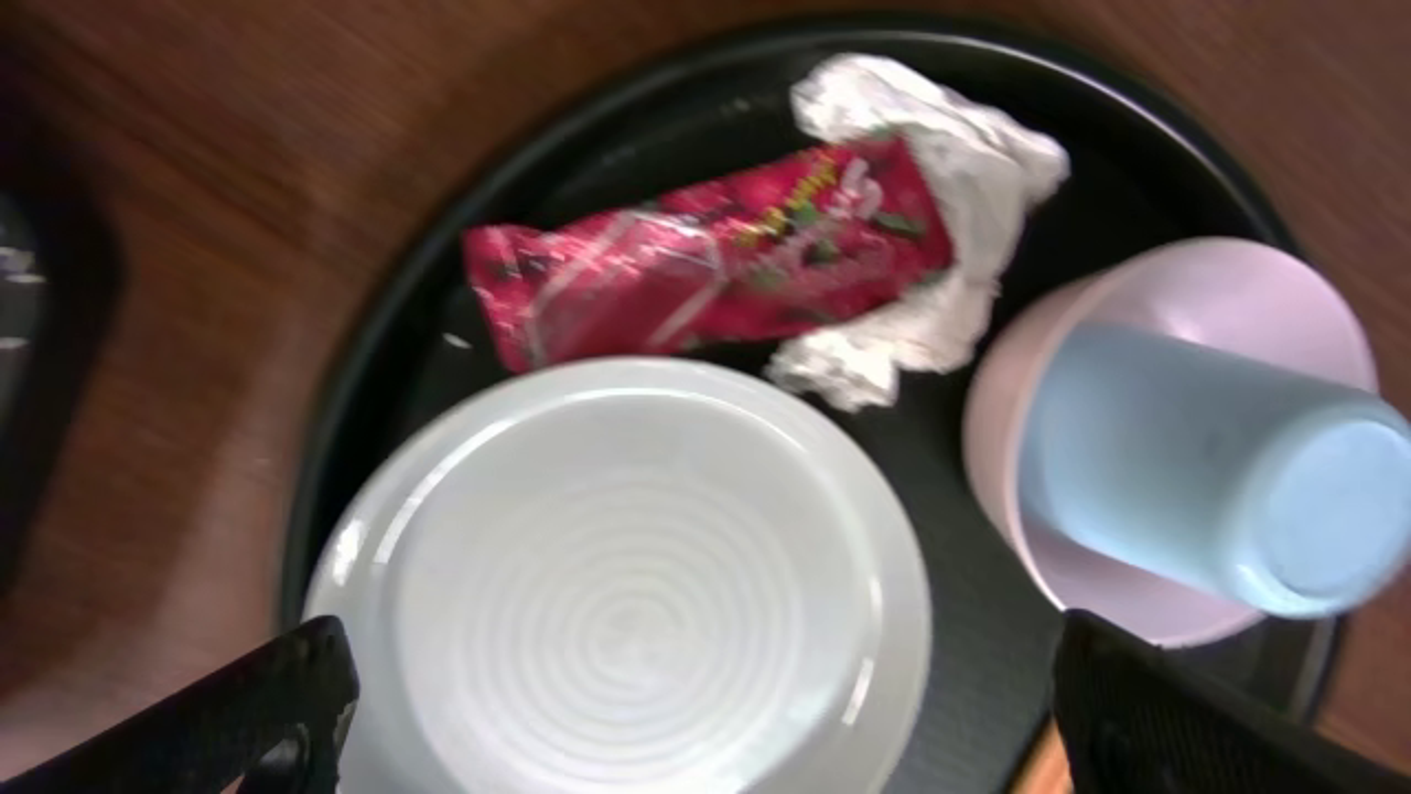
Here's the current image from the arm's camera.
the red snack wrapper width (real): 4.7 centimetres
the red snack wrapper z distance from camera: 20.8 centimetres
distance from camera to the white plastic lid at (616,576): 22.7 centimetres
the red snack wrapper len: 13.0 centimetres
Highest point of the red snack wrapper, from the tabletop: 3.4 centimetres
